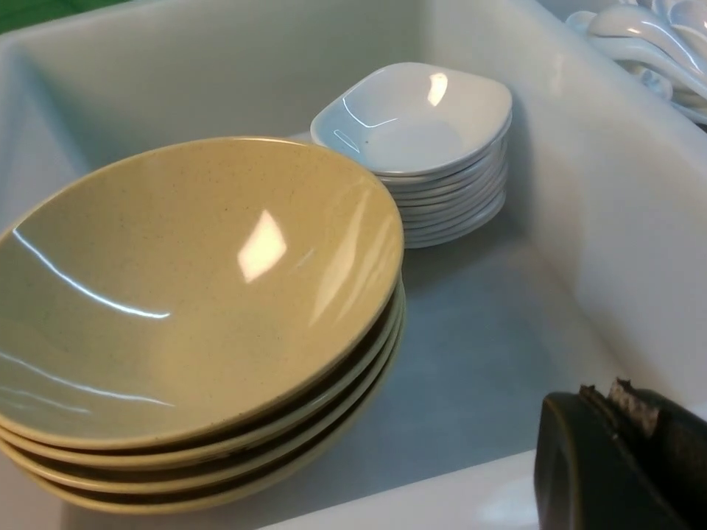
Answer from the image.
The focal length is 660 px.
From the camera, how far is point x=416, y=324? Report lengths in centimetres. The depth is 44cm.
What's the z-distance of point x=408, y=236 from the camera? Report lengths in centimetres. About 45cm from the camera.
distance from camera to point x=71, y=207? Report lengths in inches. 15in from the camera.
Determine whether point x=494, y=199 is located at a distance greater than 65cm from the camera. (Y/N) N
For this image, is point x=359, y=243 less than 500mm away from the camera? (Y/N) Y
